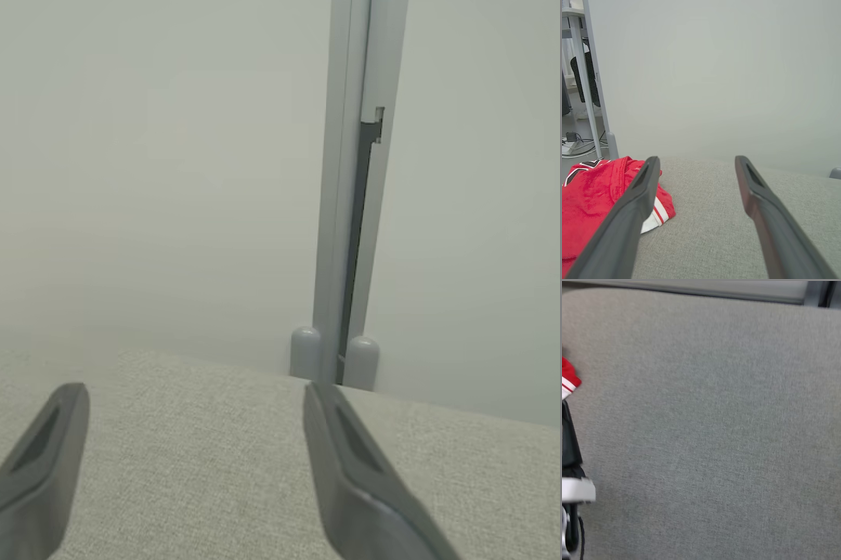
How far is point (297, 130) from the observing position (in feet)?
1.990

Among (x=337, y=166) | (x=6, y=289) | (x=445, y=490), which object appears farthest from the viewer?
(x=6, y=289)

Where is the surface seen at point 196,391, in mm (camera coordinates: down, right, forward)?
(77, -57, 360)

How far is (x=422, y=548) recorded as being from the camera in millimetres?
71

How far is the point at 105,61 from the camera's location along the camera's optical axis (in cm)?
63.1

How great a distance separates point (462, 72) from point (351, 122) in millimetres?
107

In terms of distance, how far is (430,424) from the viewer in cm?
34.6

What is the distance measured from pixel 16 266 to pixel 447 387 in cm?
64.0

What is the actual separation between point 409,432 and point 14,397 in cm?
25.8

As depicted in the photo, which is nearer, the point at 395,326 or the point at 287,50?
the point at 287,50

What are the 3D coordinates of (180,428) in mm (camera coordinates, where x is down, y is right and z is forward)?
(90, -60, 313)

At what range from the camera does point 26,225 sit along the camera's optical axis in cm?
75.8

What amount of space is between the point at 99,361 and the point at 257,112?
1.123 ft

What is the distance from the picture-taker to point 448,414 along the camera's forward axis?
1.198 feet

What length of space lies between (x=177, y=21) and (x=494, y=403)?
556 mm

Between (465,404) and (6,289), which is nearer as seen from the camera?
(465,404)

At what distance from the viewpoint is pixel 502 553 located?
0.800 feet

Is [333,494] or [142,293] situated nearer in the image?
[333,494]

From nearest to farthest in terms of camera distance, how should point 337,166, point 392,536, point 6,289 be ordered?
point 392,536, point 337,166, point 6,289

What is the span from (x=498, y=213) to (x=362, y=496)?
1.799ft

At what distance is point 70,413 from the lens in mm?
88

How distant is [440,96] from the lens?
55.4 centimetres

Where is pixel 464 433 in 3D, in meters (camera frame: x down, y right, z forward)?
(0.094, 0.110, 0.336)
